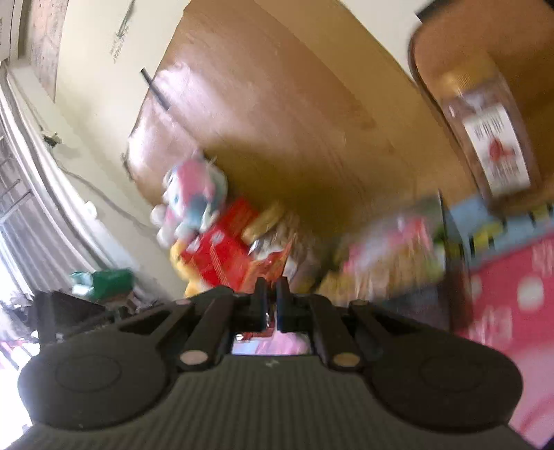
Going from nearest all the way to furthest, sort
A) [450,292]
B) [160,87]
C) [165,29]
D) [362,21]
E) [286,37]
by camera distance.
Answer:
[450,292], [362,21], [286,37], [165,29], [160,87]

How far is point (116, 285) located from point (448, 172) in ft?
3.467

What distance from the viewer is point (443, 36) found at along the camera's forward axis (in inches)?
8.15

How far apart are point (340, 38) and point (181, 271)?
2.071 ft

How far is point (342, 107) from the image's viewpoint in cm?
36.0

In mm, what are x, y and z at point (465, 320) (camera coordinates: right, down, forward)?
(165, 83, 159)

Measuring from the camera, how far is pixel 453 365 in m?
0.046

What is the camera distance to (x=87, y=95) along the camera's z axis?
0.615m

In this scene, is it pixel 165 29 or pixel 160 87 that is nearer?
pixel 165 29

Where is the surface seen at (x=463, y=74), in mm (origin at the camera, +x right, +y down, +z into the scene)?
(200, -152, 176)

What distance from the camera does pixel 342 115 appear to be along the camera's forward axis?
0.368 meters

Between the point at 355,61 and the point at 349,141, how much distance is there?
0.431ft

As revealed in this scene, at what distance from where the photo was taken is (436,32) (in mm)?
209

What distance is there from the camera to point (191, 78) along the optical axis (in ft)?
1.413

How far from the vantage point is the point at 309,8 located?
0.898 ft

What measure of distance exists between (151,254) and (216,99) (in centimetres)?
62.7

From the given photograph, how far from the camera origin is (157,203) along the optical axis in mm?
745

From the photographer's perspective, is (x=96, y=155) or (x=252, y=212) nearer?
(x=252, y=212)

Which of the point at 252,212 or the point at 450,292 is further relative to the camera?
the point at 252,212

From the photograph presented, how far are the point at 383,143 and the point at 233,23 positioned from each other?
1.025 ft

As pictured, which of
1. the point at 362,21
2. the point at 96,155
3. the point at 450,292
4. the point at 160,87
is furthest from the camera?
the point at 96,155

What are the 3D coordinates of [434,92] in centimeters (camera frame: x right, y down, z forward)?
(22.6, -17.6, 26.8)

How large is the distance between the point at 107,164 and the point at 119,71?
38.8 cm
